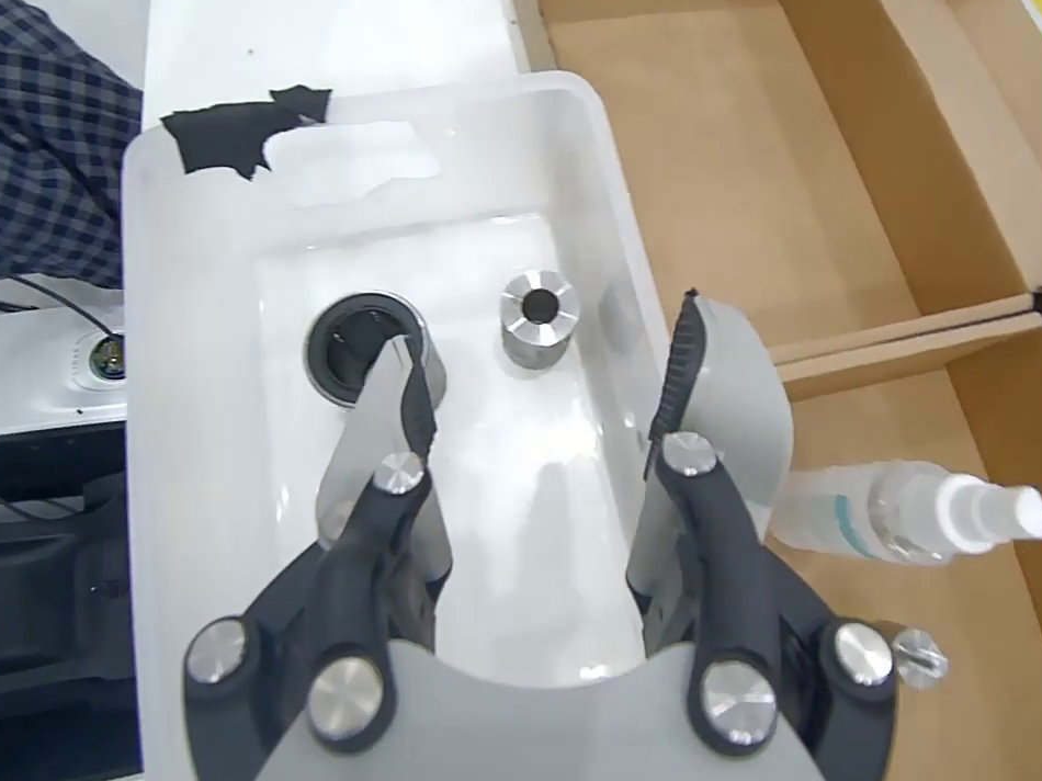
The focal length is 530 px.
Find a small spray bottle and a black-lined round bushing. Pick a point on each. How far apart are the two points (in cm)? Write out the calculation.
Small spray bottle: pixel (902, 510), depth ≈ 18.3 cm
Black-lined round bushing: pixel (366, 339), depth ≈ 23.9 cm
Gap across the image ≈ 22.1 cm
Depth gap = 23.9 - 18.3 = 5.6 cm
Straight-line distance = √(gap across the image² + depth gap²) = √(22.1² + 5.6²) = 22.8 cm
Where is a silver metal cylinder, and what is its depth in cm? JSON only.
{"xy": [536, 318], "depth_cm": 24.9}
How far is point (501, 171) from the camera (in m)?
0.28
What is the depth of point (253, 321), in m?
0.28
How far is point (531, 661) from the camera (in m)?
0.25
